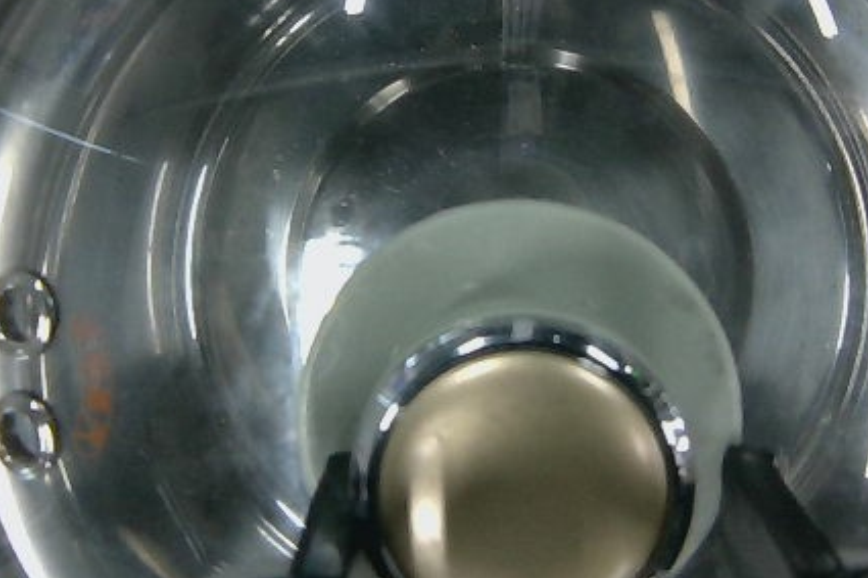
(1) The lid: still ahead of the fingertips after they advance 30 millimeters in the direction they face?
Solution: yes
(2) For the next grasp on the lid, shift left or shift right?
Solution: left
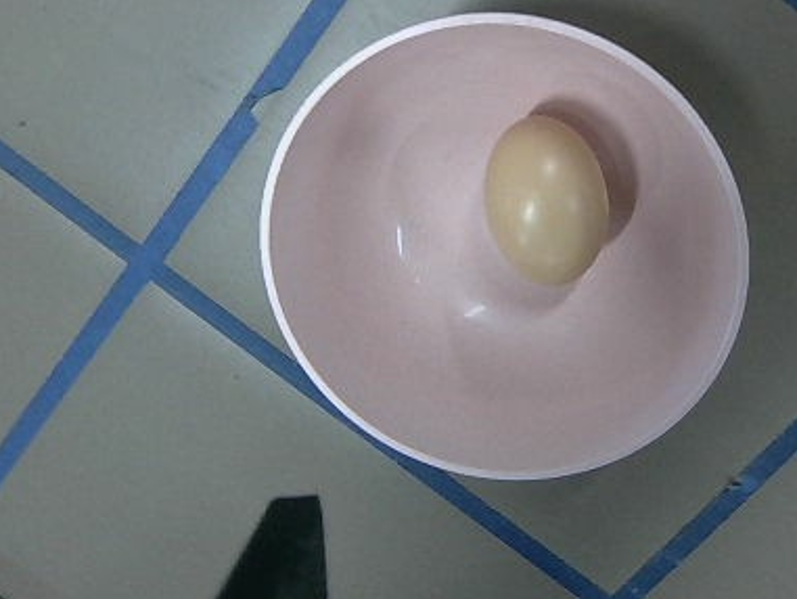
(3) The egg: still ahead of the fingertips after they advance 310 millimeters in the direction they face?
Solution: no
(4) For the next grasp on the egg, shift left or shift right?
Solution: left
